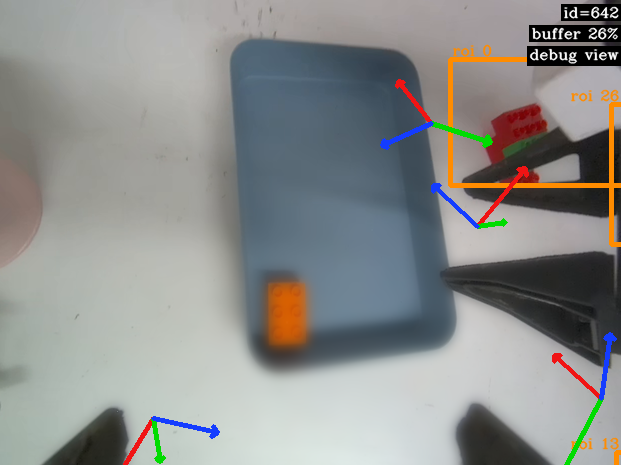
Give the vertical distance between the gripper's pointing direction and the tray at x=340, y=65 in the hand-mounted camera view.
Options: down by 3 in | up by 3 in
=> up by 3 in
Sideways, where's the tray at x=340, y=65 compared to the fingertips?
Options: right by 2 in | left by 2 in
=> right by 2 in
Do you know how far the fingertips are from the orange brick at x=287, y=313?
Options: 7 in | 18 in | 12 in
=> 7 in
